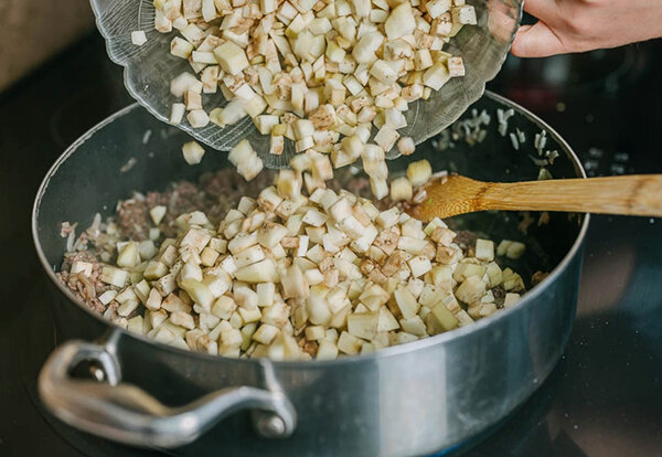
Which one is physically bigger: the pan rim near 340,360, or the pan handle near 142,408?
pan rim
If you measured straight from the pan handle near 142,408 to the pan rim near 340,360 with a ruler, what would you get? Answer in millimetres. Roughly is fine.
95
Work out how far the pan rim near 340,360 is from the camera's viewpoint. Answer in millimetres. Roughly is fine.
583
